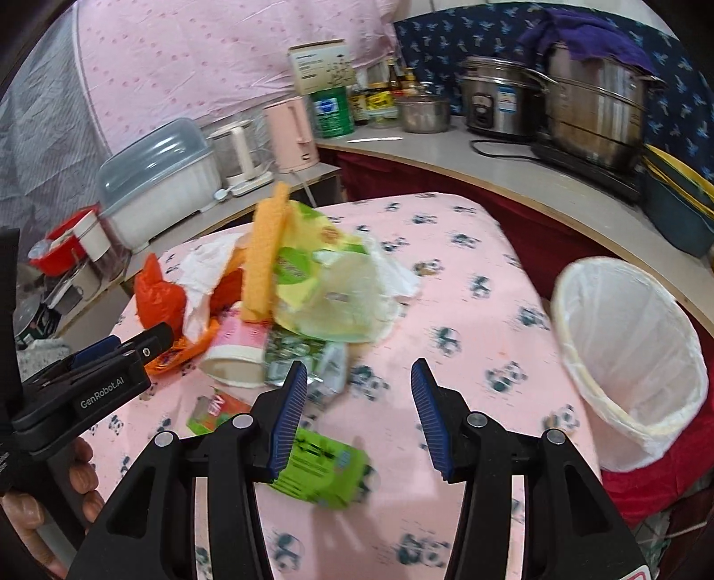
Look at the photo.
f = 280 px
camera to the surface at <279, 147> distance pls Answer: 75.9 centimetres
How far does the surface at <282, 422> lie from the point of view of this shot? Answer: 8.1 centimetres
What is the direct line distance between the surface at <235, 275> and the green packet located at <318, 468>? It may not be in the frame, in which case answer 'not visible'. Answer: 23.3 centimetres
